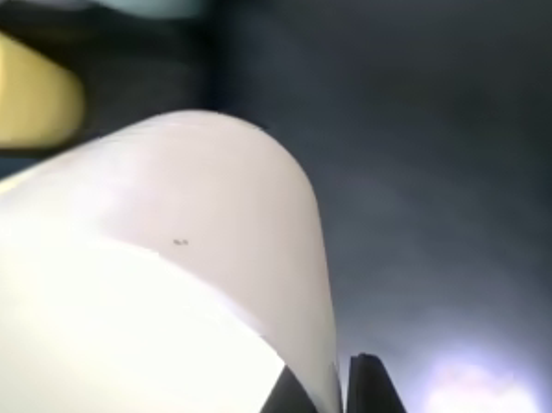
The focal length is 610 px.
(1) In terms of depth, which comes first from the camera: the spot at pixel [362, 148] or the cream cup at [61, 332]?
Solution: cream cup at [61, 332]
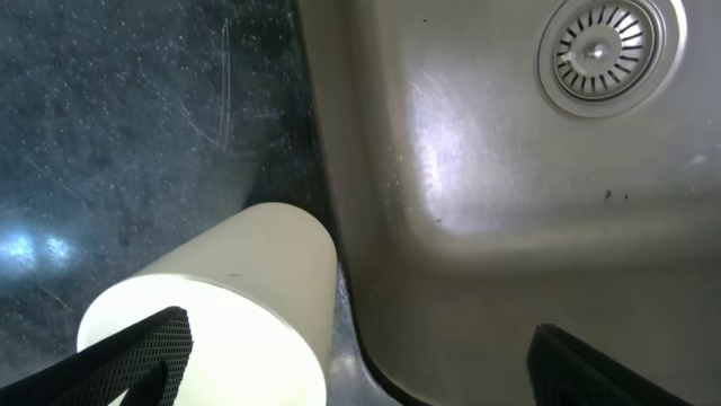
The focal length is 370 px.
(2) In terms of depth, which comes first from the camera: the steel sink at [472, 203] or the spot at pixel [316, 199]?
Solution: spot at pixel [316, 199]
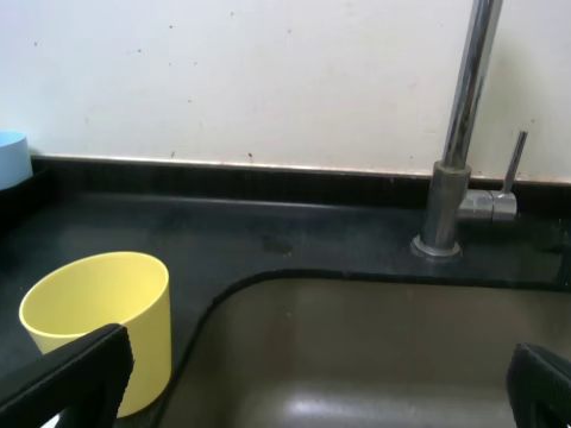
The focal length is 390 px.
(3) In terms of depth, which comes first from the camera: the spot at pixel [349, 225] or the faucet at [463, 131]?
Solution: faucet at [463, 131]
